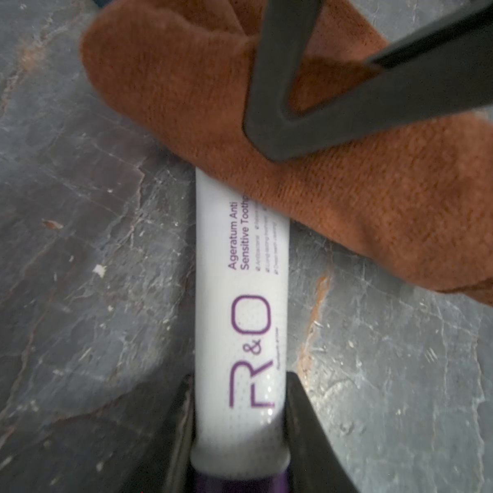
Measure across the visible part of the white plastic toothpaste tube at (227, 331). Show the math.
True span: about 2.7 cm
Endpoints: (195, 331), (286, 331)
Span in pixels = 286 - 195 = 91 px
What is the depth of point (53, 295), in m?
0.097
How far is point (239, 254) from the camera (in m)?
0.088
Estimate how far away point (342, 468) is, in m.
0.061
